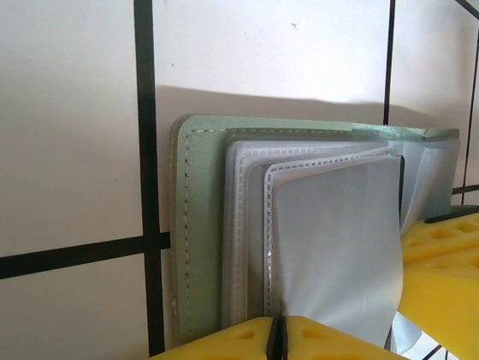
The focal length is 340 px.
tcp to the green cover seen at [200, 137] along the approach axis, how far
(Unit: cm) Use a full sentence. The forward offset of the green cover from the gripper's fingertips along the tool axis is 0.8 cm.
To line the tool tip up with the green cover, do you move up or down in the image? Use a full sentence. In the wrist camera image, pointing straight at the green cover requires the gripper to move up.
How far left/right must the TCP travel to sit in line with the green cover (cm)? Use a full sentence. The left/right gap between the gripper fingers and the green cover measures 1.8 cm left.
